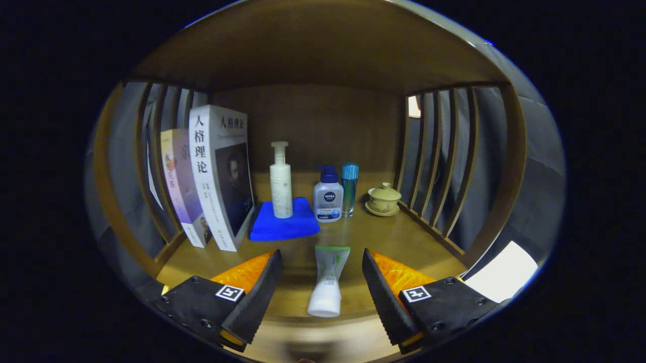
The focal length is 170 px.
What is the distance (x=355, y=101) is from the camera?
1.211 feet

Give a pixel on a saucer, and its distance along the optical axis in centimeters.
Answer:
(383, 214), 37.0 centimeters

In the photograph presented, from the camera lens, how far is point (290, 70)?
0.250 m

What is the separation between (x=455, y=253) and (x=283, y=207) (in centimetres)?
35.6

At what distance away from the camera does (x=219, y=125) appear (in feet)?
0.613

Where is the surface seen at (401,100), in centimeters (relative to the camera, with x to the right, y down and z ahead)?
(21.4, -28.9, 37.3)

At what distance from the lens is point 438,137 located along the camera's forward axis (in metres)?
0.273

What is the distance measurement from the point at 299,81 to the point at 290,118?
0.115 metres

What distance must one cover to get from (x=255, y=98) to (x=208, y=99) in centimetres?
14.1

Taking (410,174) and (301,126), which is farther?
(410,174)

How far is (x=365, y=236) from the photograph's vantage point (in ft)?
1.014

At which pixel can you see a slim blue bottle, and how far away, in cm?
[348, 187], 34.8 cm

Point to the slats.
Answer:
(451,161)

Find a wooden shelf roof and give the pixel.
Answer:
[313, 50]

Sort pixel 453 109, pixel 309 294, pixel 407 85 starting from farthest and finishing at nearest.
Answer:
pixel 407 85, pixel 453 109, pixel 309 294

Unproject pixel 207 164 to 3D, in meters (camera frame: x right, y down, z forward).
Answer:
(-0.159, -0.036, 0.177)

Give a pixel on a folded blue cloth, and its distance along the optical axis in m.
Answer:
(284,222), 0.305 m

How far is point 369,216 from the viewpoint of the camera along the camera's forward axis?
0.386m

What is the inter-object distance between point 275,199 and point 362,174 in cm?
24.9

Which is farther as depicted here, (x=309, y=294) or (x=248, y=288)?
(x=309, y=294)

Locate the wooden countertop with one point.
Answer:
(404, 242)

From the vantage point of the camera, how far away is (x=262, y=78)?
27.4cm

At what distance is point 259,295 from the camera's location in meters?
0.074
